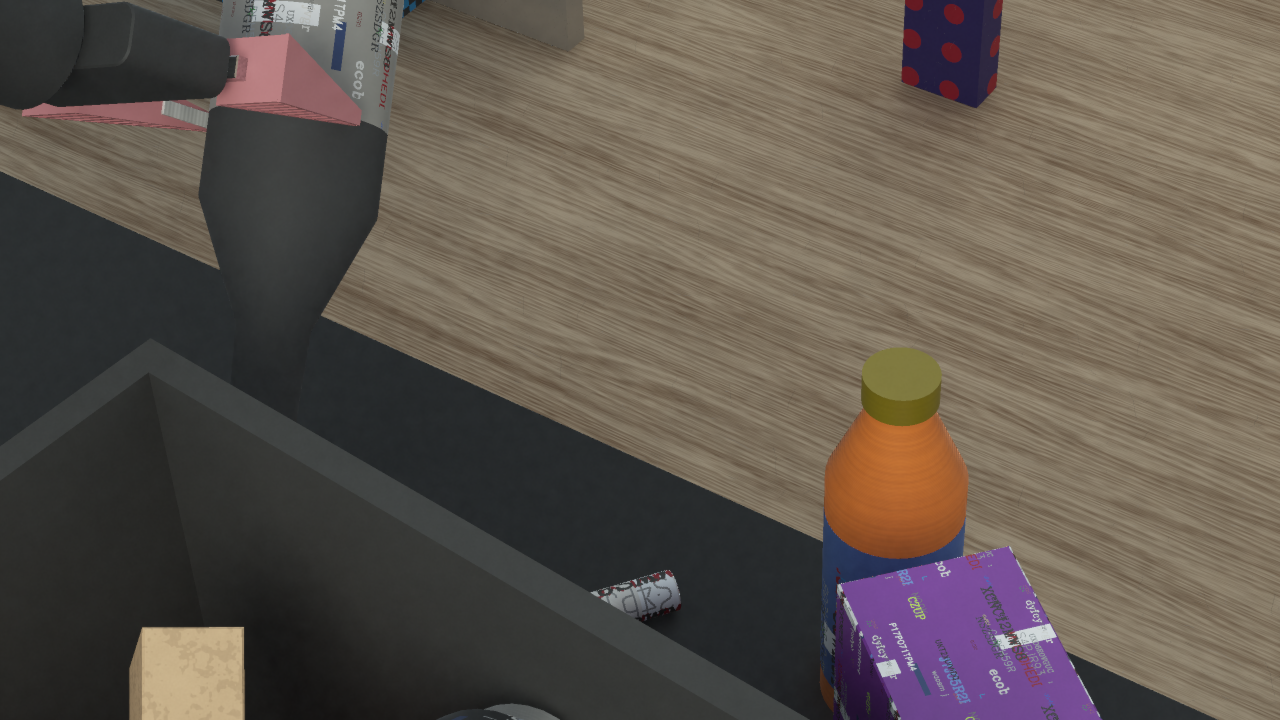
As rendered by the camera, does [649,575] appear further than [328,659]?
Yes

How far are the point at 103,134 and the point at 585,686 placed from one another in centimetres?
205.4

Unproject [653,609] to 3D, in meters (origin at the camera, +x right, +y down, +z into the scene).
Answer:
(0.006, 0.108, 1.081)

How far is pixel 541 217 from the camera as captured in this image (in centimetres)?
262.1

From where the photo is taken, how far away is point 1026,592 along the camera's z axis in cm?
87.1

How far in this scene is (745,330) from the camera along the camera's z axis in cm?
247.7

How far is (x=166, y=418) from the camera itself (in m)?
0.902

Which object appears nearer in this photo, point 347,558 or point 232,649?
point 232,649

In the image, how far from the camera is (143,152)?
2.727m

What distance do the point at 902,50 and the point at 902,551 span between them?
1916mm

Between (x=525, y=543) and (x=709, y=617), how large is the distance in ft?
0.310

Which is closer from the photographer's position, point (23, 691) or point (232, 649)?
point (232, 649)

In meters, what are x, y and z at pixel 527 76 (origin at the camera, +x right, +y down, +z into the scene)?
(-0.126, -0.318, 2.810)

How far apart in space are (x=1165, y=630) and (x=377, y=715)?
4.472 ft

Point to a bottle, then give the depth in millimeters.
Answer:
[296,186], 1026 millimeters

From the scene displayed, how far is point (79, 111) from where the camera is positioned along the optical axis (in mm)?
1020

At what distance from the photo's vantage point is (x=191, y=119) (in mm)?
1068

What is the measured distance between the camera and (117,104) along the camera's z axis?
103.6 centimetres
